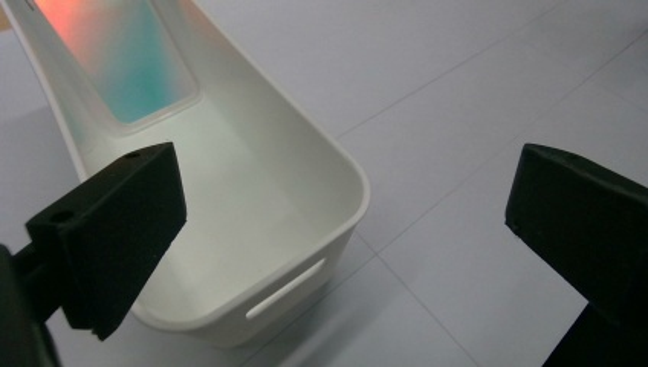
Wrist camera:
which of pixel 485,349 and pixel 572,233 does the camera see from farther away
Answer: Pixel 485,349.
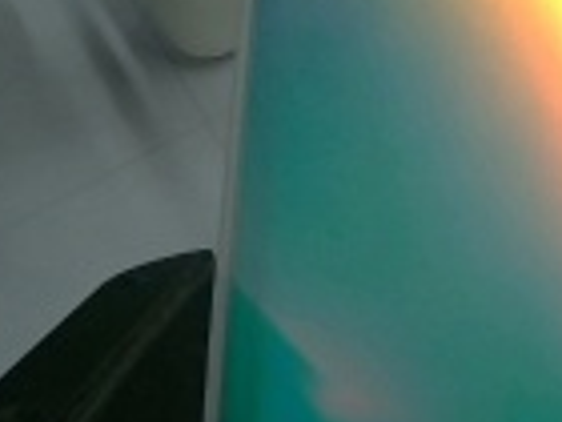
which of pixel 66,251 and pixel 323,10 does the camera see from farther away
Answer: Pixel 66,251.
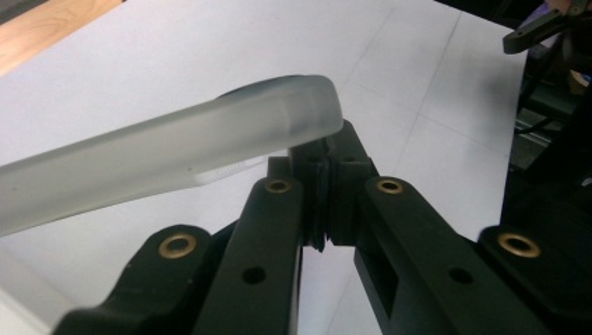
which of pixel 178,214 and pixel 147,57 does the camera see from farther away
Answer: Pixel 147,57.
